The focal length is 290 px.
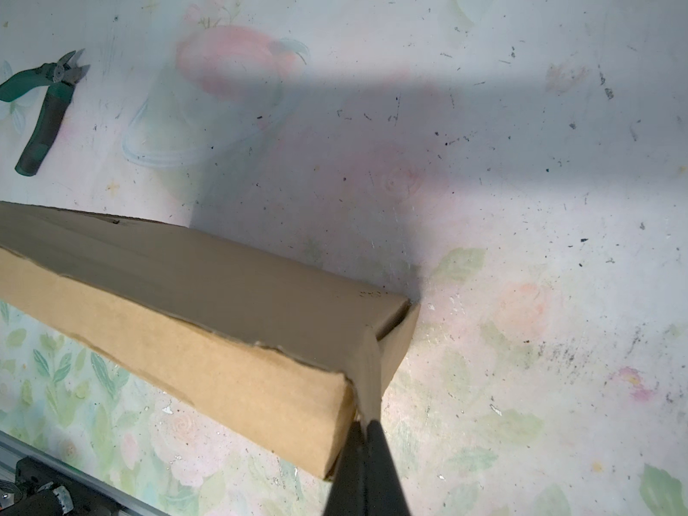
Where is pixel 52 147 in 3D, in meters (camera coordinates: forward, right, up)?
(0.458, -0.421, 0.149)

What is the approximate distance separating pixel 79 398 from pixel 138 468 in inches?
5.21

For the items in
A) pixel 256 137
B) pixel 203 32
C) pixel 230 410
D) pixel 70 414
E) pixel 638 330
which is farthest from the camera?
pixel 70 414

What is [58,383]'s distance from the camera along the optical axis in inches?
17.50

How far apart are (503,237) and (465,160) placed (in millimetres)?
72

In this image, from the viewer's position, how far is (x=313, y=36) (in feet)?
1.04

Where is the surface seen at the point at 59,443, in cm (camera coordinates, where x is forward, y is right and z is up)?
(44.2, -41.4, -25.3)

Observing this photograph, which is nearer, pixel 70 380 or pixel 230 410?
pixel 230 410

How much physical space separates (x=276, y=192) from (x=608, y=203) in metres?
0.30

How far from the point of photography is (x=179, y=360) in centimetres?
13.9

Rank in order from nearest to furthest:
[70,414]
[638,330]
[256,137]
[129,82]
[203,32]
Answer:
[638,330] < [256,137] < [203,32] < [129,82] < [70,414]

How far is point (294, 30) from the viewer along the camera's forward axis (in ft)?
1.07

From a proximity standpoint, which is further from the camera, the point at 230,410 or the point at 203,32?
the point at 203,32

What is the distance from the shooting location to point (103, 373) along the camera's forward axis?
412mm

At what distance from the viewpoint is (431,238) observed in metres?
0.27

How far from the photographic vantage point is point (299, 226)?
12.42 inches

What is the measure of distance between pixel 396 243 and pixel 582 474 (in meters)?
0.24

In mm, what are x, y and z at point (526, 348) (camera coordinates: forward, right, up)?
(238, 158, -73)

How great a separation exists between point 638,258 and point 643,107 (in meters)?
0.11

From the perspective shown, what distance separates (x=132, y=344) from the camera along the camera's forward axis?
15.1cm

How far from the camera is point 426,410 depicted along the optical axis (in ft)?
0.87

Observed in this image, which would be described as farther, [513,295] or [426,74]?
[426,74]

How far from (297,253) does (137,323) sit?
180mm
